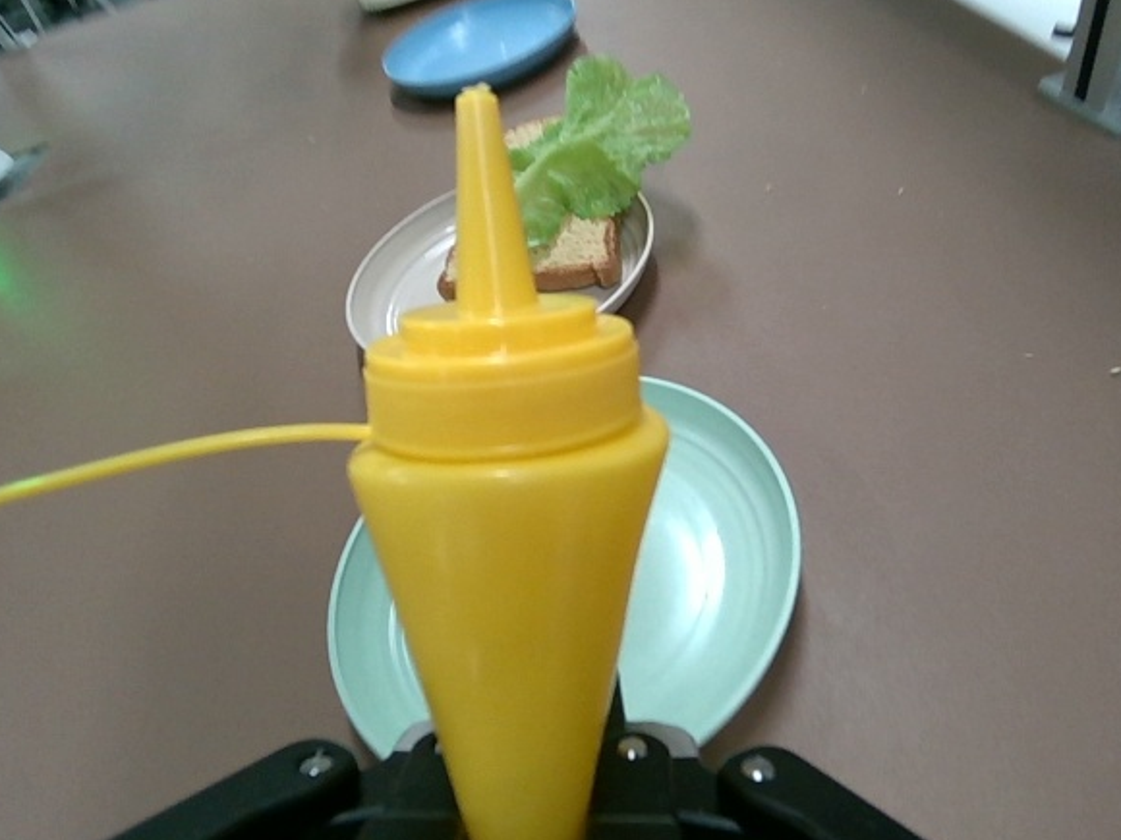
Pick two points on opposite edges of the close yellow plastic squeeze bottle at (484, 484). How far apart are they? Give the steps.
Physical size ≈ 3.8 cm
Edges: (349, 458), (645, 516)
Size in pixels = √((645 − 349)² + (516 − 458)²) = 302 px
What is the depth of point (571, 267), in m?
0.440
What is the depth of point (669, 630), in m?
0.295
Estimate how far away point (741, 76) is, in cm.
59.9
